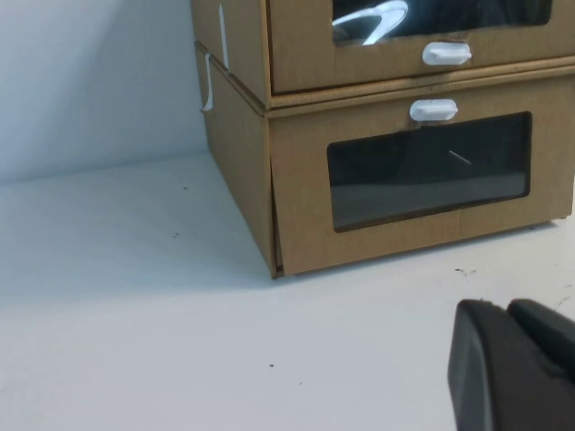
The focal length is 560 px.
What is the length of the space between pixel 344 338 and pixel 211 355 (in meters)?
0.101

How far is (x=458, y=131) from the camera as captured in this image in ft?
1.559

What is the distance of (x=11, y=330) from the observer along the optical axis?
471 mm

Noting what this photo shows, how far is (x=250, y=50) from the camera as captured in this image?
1.424 ft

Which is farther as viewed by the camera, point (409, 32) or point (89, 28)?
point (89, 28)

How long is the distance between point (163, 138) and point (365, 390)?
534 millimetres

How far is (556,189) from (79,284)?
451 mm

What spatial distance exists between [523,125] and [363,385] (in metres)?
0.266

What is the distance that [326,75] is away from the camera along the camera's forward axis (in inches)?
16.52

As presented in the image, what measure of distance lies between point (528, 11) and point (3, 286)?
1.696 feet

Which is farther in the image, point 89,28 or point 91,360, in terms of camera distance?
point 89,28

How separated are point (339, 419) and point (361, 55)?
0.843ft

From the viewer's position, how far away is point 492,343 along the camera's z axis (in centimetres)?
9.7

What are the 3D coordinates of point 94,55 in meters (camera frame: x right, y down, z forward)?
(-0.248, -0.207, 0.733)

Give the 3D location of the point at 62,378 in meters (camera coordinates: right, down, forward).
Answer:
(-0.164, 0.119, 0.413)

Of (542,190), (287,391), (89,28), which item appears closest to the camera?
(287,391)

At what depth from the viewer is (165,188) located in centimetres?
71.9

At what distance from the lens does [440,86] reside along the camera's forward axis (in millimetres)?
443

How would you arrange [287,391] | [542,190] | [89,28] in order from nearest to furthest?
[287,391], [542,190], [89,28]

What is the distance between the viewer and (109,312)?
482mm

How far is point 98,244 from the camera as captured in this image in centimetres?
59.5

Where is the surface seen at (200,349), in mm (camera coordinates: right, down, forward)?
(-66, 102, 428)
